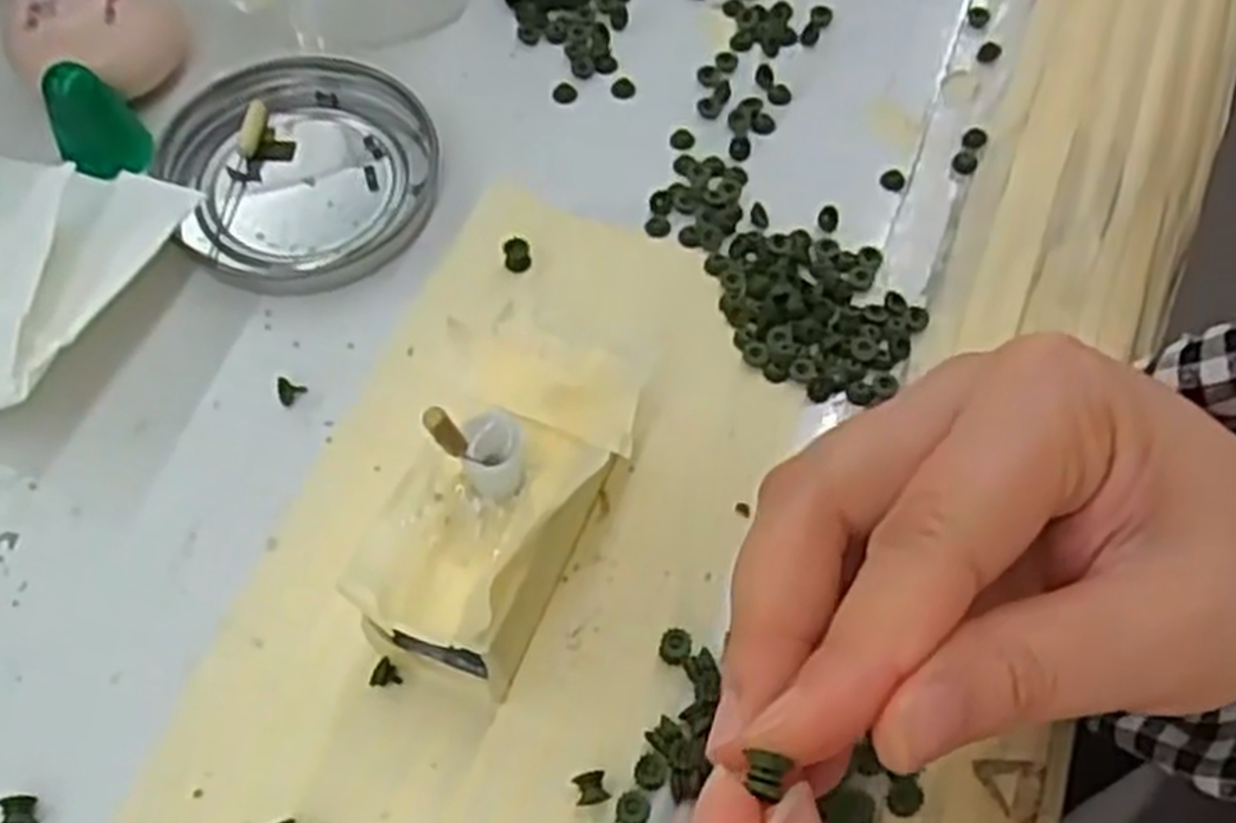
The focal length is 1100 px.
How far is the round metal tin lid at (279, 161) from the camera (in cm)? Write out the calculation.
Endpoints: (153, 170), (439, 170)
Real span ~ 8.3 cm
Apparent span = 439 - 153 = 286 px
Distance from the camera = focal length * real span / apparent span = 1100 * 8.3 / 286 = 31.9 cm
